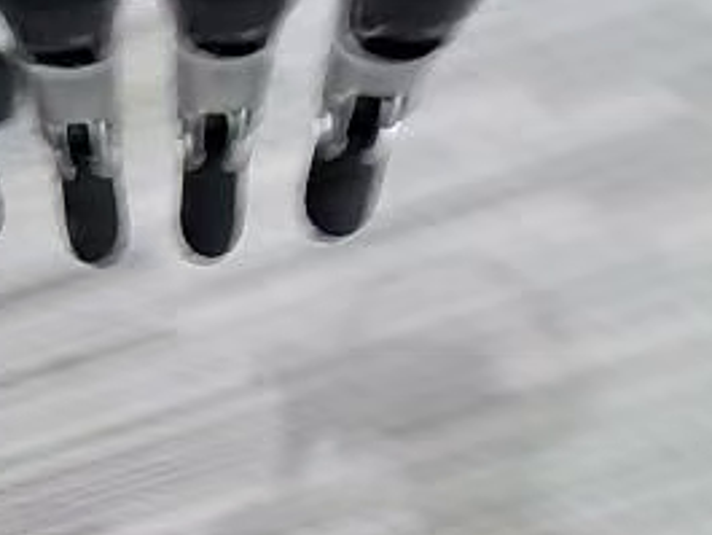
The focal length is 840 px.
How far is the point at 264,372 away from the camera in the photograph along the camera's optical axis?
642 mm

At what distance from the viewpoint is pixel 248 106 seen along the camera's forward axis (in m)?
0.178

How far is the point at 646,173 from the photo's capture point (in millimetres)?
748

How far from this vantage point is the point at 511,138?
29.46 inches

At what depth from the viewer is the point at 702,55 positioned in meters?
0.798

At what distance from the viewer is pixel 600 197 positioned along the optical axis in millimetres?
736

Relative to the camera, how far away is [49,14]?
0.116 meters

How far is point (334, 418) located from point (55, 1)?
56.6 cm

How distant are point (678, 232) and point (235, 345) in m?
0.337

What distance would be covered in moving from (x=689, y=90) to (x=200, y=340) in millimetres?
424

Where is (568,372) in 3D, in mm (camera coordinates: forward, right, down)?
(674, 149, 79)

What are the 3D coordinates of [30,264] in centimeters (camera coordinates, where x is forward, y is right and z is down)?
(65.5, -25.5, -0.8)

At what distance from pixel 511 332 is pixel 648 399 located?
104mm

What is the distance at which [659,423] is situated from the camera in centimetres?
66.8

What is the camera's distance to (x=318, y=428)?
2.069 ft

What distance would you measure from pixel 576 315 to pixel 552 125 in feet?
0.517

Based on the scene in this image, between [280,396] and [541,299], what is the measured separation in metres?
0.205

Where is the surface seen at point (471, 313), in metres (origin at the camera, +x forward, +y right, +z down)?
(0.684, 0.083, 0.036)
